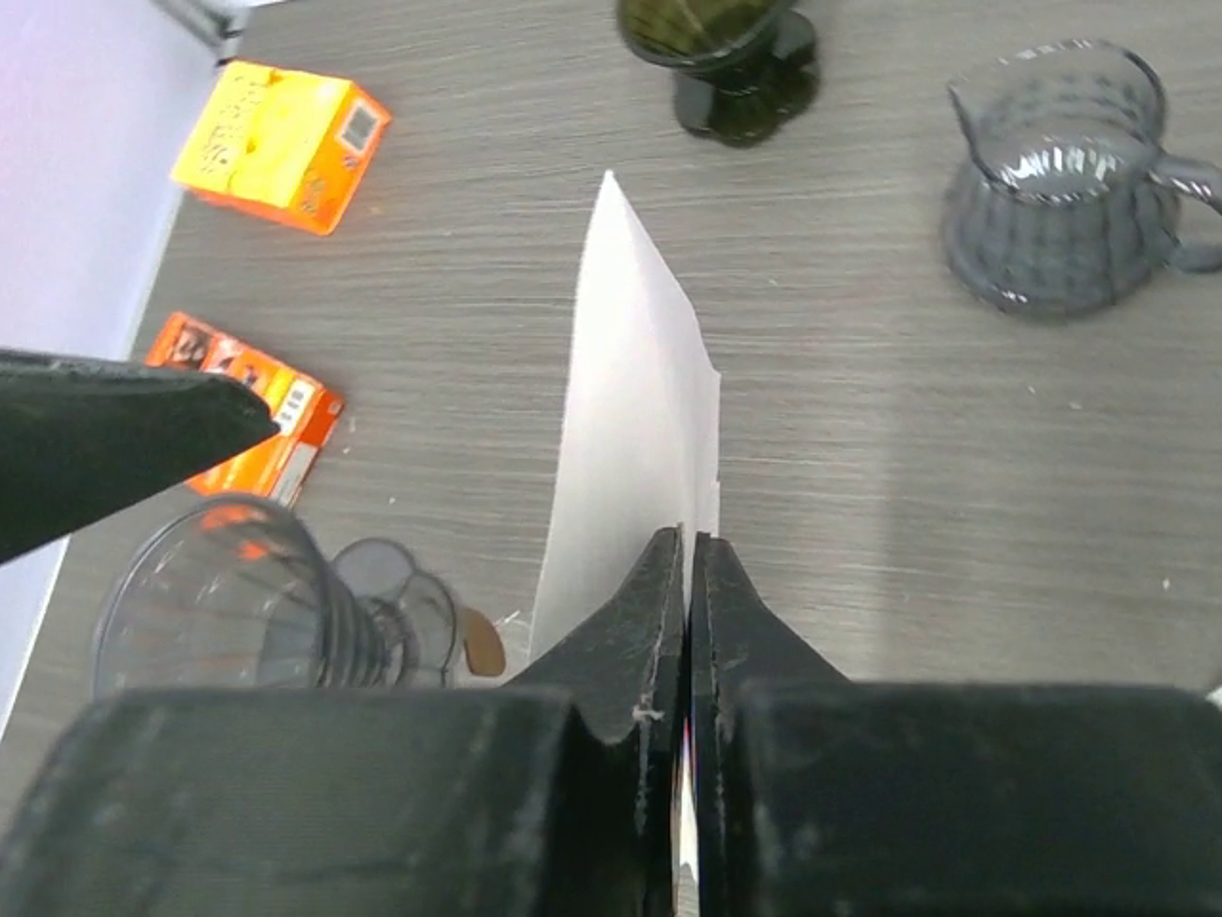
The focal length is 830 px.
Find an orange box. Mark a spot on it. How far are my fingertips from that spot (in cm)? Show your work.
Where the fingertips would meet: at (688, 555), depth ≈ 14.9 cm
Orange box: at (281, 144), depth ≈ 59.0 cm
Ahead = object depth - fingertip depth = 59.0 - 14.9 = 44.1 cm
Right of the fingertips ≈ -30.2 cm
Down from the fingertips ≈ -24.5 cm
Total distance = √(ahead² + right² + down²) = √(44.1² + (-30.2)² + (-24.5)²) = 58.8 cm
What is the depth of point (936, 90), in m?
0.470
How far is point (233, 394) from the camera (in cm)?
16.0
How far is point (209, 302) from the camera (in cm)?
63.4
